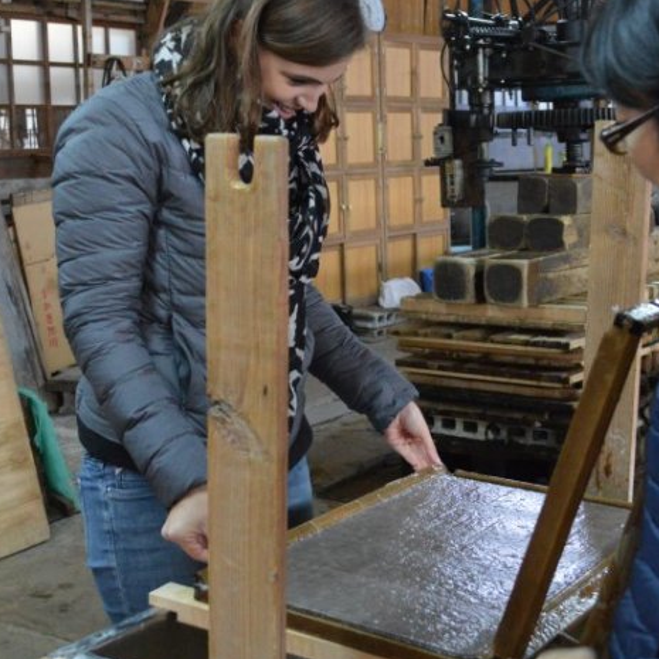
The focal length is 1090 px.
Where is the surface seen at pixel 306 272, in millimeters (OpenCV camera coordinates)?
(-35, -88, 1687)

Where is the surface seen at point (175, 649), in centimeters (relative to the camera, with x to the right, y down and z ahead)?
(-21, 44, 152)

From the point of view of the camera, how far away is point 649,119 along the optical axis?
0.85m

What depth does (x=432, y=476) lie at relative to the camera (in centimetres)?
184

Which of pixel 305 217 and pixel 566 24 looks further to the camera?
pixel 566 24

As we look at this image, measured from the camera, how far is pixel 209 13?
152cm

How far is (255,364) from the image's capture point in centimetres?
101

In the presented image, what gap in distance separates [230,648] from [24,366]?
478 cm

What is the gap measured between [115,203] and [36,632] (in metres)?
2.31

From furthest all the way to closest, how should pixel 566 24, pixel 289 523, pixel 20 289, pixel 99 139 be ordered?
pixel 20 289, pixel 566 24, pixel 289 523, pixel 99 139

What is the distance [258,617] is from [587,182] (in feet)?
10.6

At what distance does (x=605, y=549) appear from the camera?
1.49m

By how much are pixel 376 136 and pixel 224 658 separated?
25.6 feet

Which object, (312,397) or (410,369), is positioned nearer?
(410,369)

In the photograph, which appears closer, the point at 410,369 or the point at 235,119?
the point at 235,119

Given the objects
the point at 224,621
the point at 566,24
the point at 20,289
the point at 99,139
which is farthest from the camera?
the point at 20,289

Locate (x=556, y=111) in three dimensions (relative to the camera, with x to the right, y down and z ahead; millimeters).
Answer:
(839, -808, 4000)

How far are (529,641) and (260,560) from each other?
35 cm

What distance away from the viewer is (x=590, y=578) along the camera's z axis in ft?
4.55

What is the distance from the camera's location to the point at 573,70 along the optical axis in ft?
12.7

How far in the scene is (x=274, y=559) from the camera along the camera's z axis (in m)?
1.02

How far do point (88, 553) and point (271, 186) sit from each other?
3.05ft

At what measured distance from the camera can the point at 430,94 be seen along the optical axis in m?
9.13
